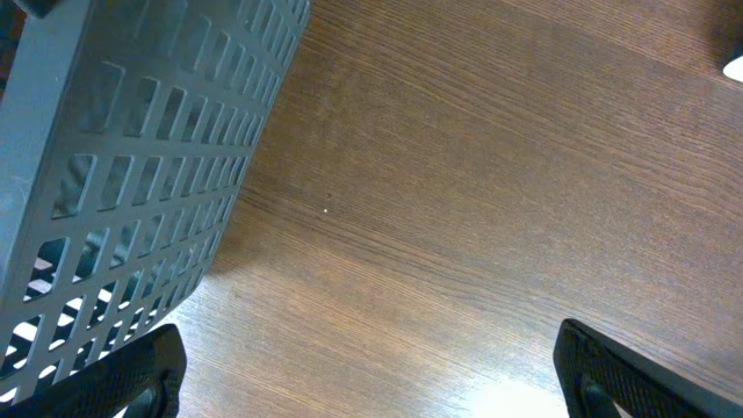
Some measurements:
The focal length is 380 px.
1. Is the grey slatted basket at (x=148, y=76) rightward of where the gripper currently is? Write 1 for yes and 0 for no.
0
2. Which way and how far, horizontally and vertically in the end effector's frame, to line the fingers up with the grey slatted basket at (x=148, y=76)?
Move 9.3 cm to the left and 5.4 cm up.
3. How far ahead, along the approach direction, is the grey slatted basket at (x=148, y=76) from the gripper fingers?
Looks like 9.3 cm.
